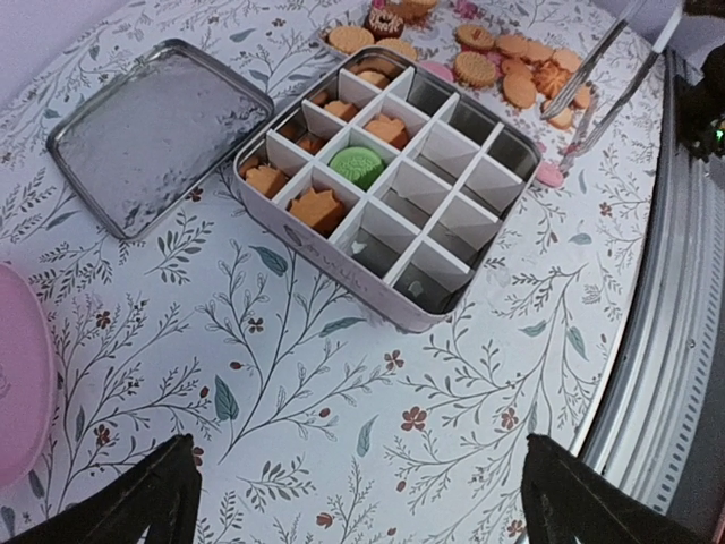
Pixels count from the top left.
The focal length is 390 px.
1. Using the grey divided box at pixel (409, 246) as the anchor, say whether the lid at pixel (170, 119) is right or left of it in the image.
left
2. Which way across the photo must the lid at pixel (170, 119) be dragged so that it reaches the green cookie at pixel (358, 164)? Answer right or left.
right
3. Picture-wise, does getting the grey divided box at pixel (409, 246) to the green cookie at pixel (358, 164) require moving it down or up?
up
